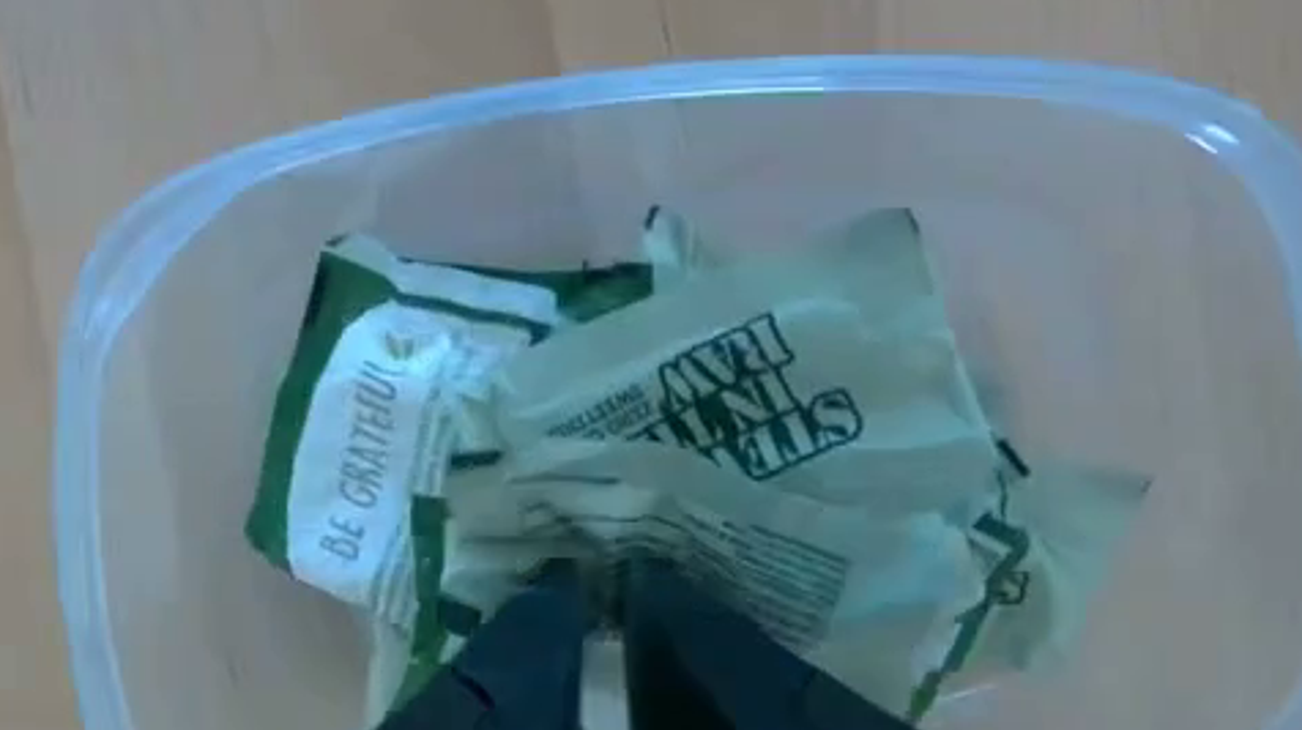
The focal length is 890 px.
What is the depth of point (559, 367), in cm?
11.2
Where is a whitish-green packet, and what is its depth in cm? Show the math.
Position in the image: (411, 329)
Endpoints: (276, 563), (488, 268)
Span in the image = √((488 − 276)² + (563 − 268)²) = 363 px
Actual span ≈ 5.1 cm
Depth = focal length × actual span / span in the image = 890 × 5.1 / 363 = 12.5 cm
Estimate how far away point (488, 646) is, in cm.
7.9
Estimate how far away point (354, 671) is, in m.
0.149
